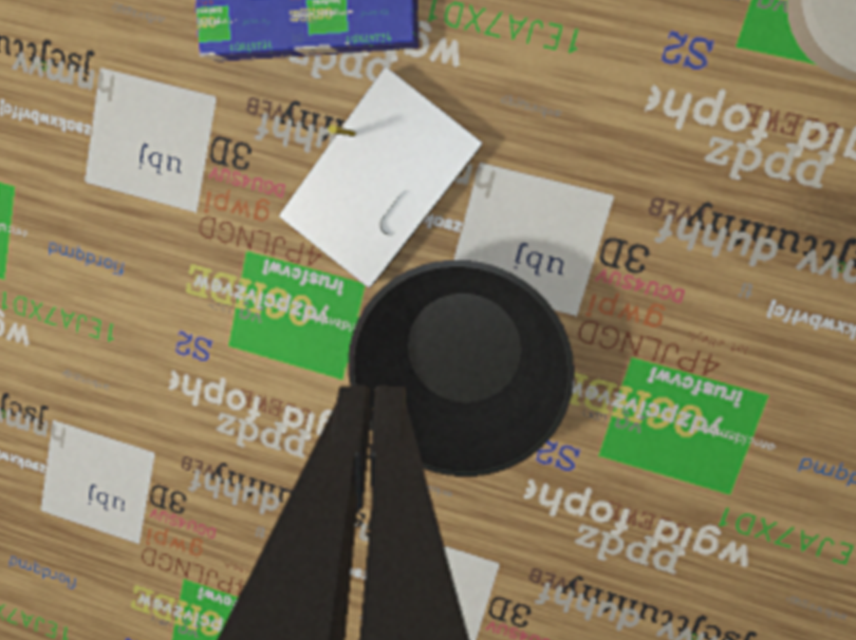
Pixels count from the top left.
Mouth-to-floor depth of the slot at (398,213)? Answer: 7mm.
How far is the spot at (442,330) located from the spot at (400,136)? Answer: 118mm.
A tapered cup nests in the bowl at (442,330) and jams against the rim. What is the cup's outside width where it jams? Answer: 115mm.
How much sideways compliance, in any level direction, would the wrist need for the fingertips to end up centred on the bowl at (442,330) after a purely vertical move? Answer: 50mm.
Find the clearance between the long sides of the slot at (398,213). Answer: 12mm.
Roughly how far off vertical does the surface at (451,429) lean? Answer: 32 degrees.
